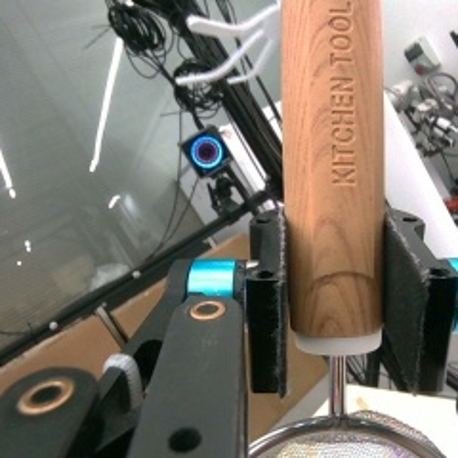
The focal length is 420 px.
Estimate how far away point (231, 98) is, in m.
1.36
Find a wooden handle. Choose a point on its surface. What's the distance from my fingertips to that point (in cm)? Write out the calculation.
Where the fingertips would meet: pixel (322, 252), depth: about 11.2 cm
Wooden handle: pixel (331, 27), depth: about 9.6 cm
Ahead = object depth - fingertip depth = 9.6 - 11.2 = -1.6 cm
Right of the fingertips: about 0.1 cm
Down from the fingertips: about -5.3 cm
Distance = sqrt(ahead^2 + right^2 + down^2) = sqrt((-1.6)^2 + 0.1^2 + (-5.3)^2) = 5.5 cm
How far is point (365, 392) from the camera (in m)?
0.69
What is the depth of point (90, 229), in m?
2.72
